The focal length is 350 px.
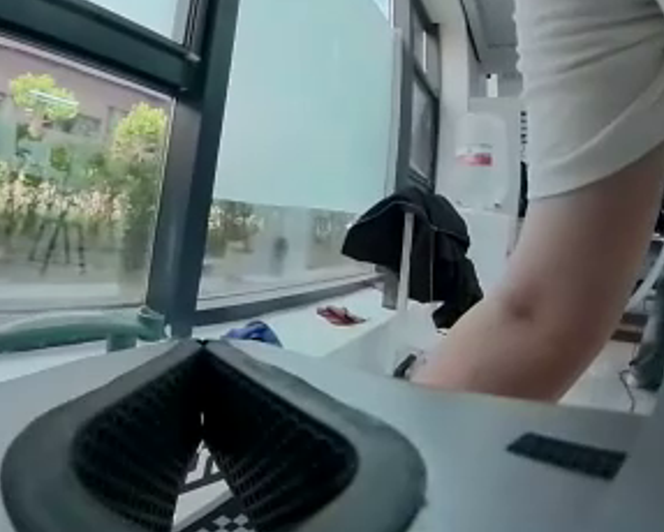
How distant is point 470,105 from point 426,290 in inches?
93.83

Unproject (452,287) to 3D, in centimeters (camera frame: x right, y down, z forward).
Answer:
(37.1, 7.4, 115.3)

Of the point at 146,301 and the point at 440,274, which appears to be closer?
the point at 146,301

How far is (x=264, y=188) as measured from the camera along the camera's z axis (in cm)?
115.4

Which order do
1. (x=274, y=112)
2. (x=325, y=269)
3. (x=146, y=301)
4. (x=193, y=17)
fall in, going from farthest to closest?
(x=325, y=269), (x=274, y=112), (x=146, y=301), (x=193, y=17)

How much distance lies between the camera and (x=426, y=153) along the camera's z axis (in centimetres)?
286.0

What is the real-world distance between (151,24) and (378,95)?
1.55m

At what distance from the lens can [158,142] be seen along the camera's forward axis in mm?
736

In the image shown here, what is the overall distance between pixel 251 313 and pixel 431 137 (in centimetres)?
241.9

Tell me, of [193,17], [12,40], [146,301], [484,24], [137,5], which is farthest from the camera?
[484,24]

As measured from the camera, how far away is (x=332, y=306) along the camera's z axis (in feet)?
4.88

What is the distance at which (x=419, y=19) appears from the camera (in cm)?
262.7

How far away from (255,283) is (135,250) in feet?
1.74

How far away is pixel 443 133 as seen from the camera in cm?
295.3

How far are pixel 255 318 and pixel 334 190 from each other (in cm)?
74.9

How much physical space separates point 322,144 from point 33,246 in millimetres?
1182

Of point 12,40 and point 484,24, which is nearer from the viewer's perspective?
point 12,40

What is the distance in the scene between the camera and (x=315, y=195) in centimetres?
147.8

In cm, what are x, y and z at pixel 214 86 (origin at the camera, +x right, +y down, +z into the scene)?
(-26.8, -43.2, 73.2)

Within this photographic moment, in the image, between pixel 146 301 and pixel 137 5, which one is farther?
pixel 146 301

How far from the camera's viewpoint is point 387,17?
1.96 m

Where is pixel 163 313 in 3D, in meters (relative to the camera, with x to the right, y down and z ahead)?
(-0.406, 0.135, 0.814)

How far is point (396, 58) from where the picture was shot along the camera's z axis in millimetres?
2113
